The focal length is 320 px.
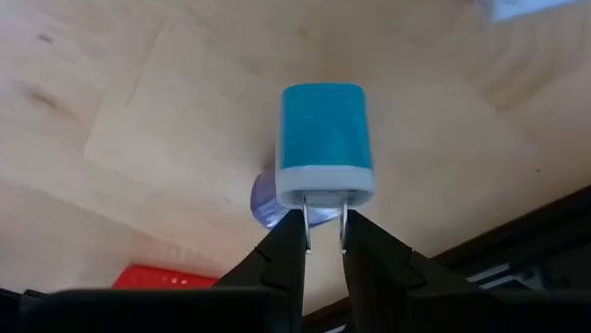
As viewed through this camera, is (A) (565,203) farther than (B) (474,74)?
Yes

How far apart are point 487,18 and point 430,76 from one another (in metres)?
0.03

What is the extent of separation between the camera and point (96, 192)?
18.6 cm

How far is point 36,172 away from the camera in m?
0.18

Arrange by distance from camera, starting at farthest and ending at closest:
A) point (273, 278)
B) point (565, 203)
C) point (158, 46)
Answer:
point (565, 203)
point (158, 46)
point (273, 278)

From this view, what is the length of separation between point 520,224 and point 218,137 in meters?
0.17

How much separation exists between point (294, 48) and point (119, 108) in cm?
8.4

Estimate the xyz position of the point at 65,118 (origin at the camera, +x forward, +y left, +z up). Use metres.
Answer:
(0.149, 0.109, 0.023)

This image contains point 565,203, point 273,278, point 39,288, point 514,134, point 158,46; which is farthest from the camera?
point 39,288

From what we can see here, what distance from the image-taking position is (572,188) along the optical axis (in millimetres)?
163

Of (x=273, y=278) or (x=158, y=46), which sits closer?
(x=273, y=278)

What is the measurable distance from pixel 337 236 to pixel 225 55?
12.9 cm

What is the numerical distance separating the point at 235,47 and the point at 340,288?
202mm

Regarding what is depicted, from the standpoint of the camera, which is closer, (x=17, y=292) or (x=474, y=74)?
(x=474, y=74)

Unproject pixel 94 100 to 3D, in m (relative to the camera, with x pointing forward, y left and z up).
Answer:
(0.141, 0.090, 0.029)

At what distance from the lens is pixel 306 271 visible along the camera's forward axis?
0.779 ft

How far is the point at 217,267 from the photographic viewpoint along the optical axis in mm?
241

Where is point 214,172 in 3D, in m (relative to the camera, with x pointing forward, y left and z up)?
(0.169, 0.043, -0.003)

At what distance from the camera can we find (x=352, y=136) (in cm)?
9.9

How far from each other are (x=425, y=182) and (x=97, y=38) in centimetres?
16.0

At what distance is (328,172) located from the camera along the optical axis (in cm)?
9.5

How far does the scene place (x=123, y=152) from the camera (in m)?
0.16

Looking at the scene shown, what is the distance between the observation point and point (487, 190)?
167 millimetres
